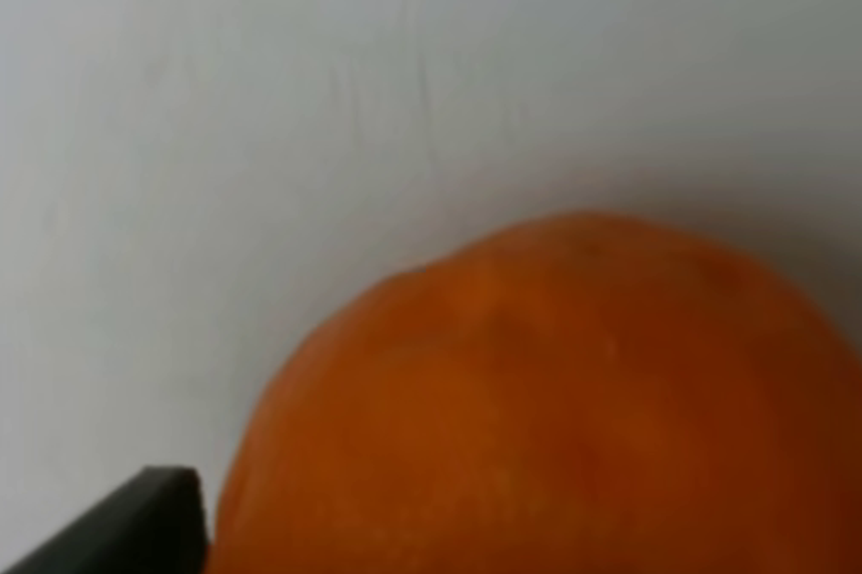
Relative to the gripper, how far over to the left or right is the orange?

0.4 inches left

